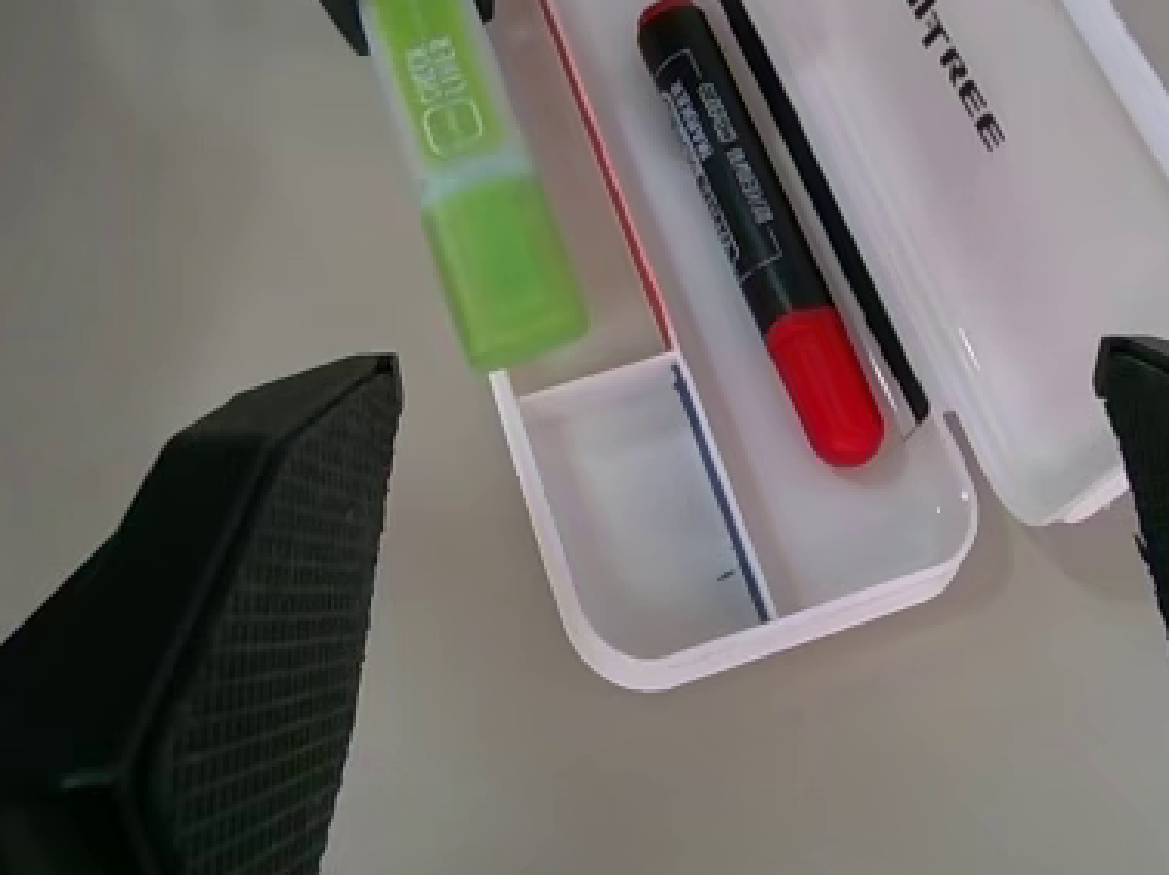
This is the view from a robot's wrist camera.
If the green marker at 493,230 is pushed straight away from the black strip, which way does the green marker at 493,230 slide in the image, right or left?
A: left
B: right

A

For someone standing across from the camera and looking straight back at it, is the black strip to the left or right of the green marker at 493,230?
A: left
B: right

A

